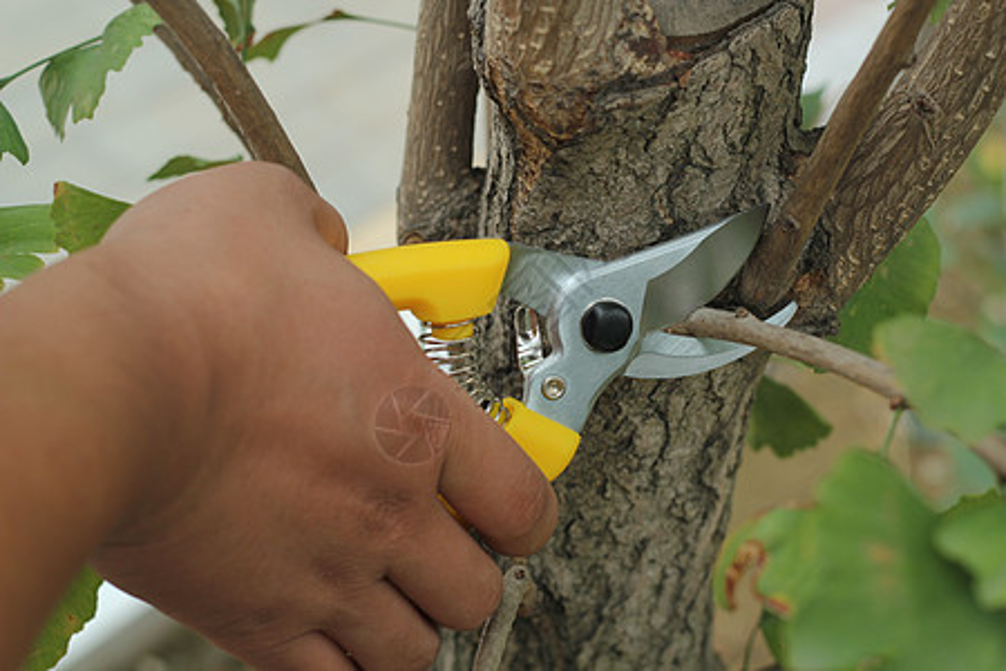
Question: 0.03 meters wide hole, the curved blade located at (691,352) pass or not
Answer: yep

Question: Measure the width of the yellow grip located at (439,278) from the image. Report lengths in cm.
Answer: Around 2.3 centimeters across.

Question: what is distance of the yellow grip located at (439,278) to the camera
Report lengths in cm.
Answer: Somewhere near 44.5 centimeters.

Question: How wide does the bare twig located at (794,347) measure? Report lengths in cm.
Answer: 0.7 centimeters wide.

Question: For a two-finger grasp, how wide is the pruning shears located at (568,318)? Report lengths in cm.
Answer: Just about 6.2 centimeters.

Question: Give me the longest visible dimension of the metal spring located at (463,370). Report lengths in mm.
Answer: I'd guess 39 millimeters.

